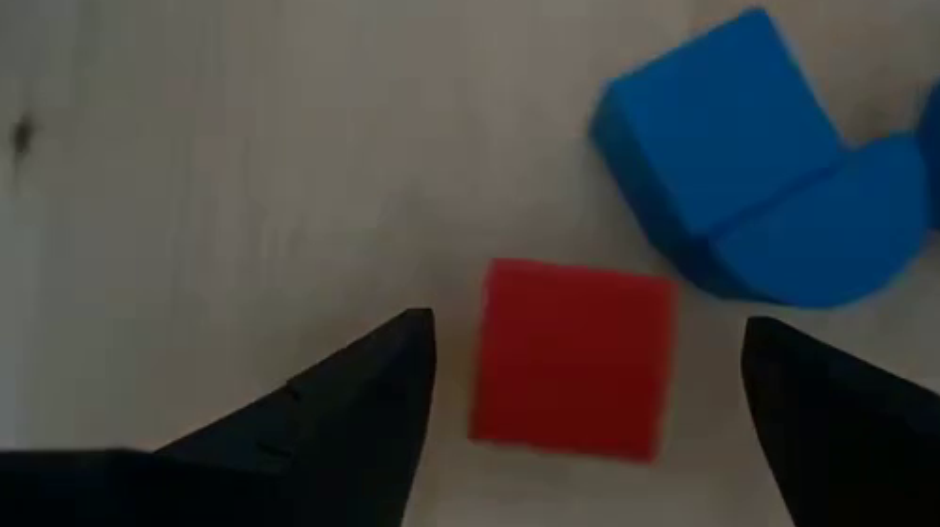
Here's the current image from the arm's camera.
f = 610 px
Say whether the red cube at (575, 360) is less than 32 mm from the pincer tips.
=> Yes
